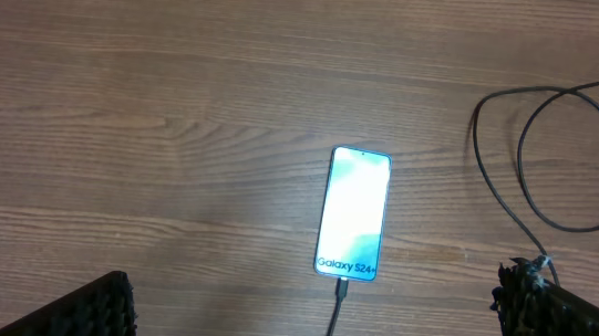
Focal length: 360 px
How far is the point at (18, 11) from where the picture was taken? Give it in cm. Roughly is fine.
46 cm

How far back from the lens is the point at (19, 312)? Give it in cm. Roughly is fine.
40 cm

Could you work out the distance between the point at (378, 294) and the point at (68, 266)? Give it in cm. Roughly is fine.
36 cm

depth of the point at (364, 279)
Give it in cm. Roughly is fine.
43 cm

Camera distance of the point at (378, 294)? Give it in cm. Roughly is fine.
43 cm

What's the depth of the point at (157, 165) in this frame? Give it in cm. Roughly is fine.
44 cm

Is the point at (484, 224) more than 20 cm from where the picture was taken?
yep

